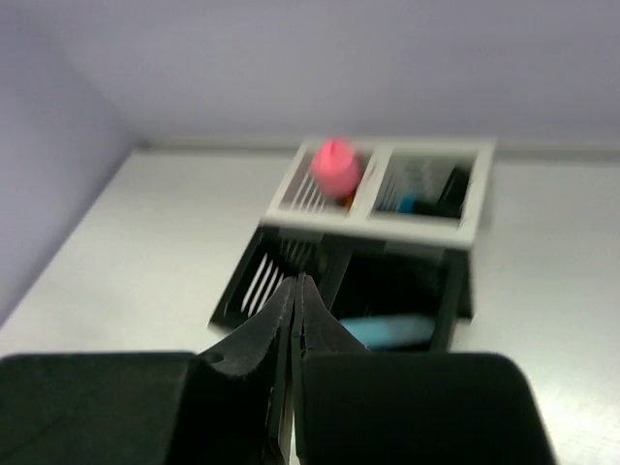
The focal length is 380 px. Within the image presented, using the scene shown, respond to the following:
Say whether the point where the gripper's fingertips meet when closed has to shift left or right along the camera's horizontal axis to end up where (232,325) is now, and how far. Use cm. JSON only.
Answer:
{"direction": "left", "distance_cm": 5.8}

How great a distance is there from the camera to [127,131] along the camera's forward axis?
31.29 inches

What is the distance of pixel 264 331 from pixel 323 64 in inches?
18.45

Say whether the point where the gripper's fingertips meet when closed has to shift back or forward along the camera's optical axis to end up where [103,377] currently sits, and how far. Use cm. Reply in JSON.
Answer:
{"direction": "back", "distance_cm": 11.6}

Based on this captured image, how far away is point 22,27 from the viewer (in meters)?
0.617

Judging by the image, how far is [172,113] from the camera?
709 millimetres

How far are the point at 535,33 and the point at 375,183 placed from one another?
22.0cm

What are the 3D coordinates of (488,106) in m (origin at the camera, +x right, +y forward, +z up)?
(0.209, 0.449, 0.153)

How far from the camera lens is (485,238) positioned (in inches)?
16.43

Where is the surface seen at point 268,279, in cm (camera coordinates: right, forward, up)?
(-4.2, 37.0, -4.3)

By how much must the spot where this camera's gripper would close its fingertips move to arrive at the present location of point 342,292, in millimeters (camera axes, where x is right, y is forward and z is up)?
(29, 153, -25)

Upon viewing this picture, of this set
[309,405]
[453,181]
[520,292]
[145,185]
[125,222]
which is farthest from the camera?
[145,185]

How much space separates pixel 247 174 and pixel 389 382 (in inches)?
24.24

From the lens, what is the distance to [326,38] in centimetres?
45.6

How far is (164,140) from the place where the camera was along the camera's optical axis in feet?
2.619

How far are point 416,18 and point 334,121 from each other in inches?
7.67

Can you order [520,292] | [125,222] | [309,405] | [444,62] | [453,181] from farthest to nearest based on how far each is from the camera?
1. [125,222]
2. [444,62]
3. [520,292]
4. [453,181]
5. [309,405]

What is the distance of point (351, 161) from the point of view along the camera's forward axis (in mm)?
341

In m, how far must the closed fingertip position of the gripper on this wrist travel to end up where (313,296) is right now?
0.032

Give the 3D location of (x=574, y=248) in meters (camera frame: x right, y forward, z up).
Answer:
(0.262, 0.378, -0.013)

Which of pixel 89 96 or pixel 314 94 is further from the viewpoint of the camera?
pixel 89 96

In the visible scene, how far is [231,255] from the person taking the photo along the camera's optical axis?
53.5cm

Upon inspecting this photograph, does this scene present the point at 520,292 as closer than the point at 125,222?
Yes

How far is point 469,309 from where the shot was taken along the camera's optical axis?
0.358m

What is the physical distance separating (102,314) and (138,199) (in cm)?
23.2

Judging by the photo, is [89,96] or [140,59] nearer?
[140,59]
